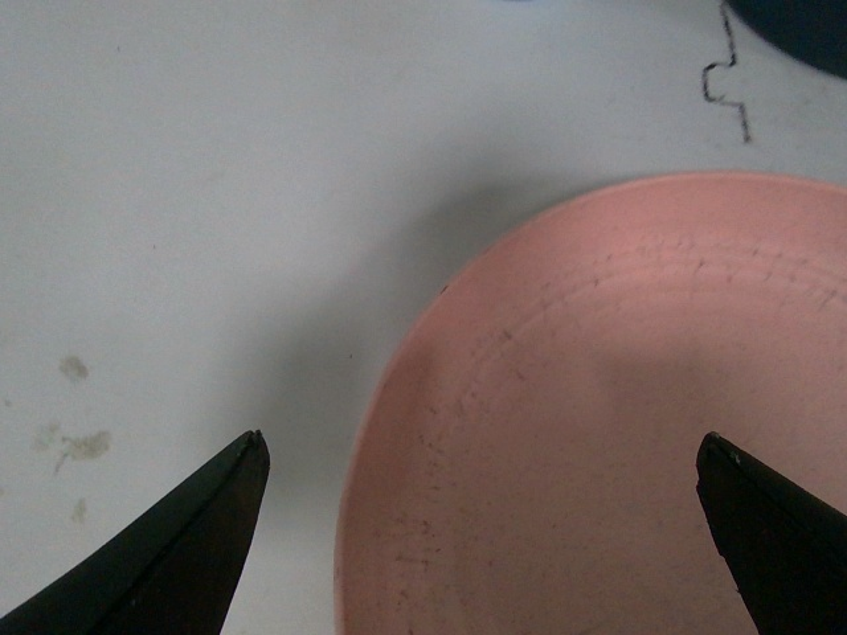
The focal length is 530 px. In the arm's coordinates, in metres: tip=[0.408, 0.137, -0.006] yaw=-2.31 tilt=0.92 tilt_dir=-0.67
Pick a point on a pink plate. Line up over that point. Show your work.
Pink plate: pixel (622, 425)
Spot straight below the gripper: (466, 478)
Error right in the image ≈ 0.050 m
Error up in the image ≈ 0.016 m
Image right, in the arm's axes = (cos(yaw), sin(yaw)) = (cos(-2.31), sin(-2.31)) = (-0.674, -0.739)
Image up, in the arm's axes = (-sin(yaw), cos(yaw)) = (0.739, -0.674)
Move = error right × image right + error up × image up = 0.050 × (-0.674, -0.739) + 0.016 × (0.739, -0.674) = (-0.022, -0.048) m
New position = tip + move = (0.408, 0.137) + (-0.022, -0.048) = (0.386, 0.089) m
Length of the move = √((-0.022)² + (-0.048)²) = 0.053 m
Lined up already (within 0.02 m)? 0.053 ≥ 0.02, so no
